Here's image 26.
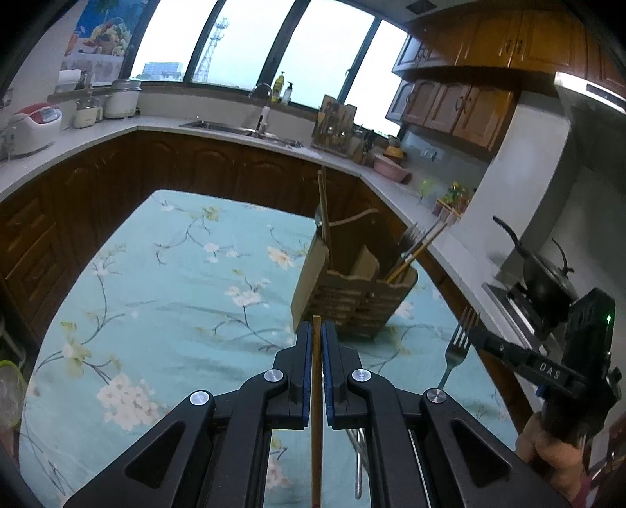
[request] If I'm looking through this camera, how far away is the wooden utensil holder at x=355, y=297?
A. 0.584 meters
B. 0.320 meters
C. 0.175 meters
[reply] B.
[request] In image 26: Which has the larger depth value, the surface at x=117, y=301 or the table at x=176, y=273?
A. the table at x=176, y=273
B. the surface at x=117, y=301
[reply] A.
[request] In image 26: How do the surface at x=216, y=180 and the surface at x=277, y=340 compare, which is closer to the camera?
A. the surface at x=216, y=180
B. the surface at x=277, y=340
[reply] B.
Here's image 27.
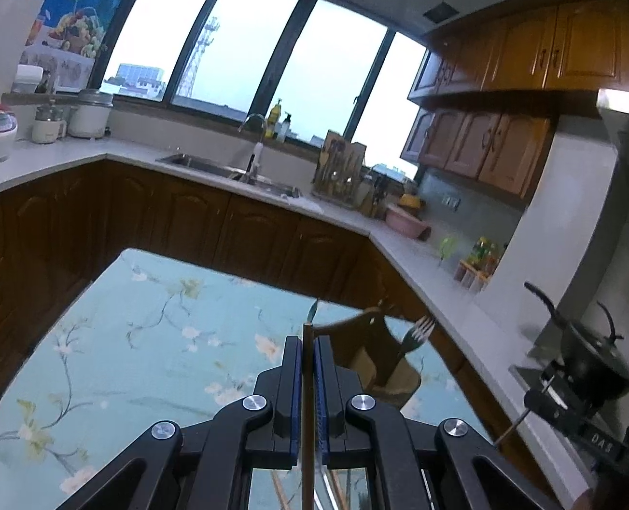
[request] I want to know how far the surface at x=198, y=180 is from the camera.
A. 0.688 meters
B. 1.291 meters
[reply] B.
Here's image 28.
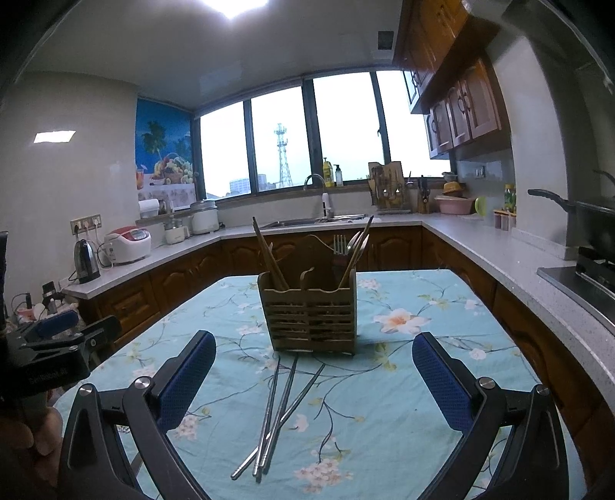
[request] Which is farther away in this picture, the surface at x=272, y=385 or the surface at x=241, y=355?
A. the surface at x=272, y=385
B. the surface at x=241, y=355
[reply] B.
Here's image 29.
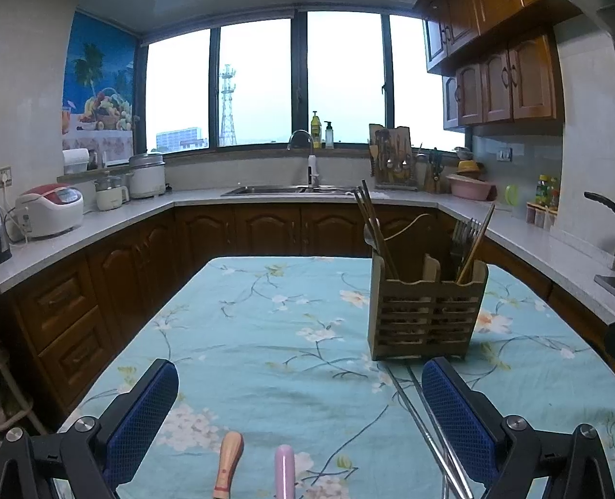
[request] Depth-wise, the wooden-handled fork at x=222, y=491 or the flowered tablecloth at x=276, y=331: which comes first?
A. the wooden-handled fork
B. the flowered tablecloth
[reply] A.
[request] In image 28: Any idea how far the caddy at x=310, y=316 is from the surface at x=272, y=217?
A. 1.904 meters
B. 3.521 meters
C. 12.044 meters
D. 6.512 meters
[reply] A.
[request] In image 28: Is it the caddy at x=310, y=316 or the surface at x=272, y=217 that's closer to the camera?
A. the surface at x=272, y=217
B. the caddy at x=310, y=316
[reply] B.
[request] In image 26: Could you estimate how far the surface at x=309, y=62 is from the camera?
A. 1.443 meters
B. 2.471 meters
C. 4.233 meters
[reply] A.
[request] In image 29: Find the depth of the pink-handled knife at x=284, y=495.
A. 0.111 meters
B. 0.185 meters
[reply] B.
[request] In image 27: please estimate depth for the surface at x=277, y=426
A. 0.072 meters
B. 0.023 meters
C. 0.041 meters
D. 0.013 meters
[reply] A.
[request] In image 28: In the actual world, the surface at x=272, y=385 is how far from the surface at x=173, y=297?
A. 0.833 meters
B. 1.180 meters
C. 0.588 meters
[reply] B.
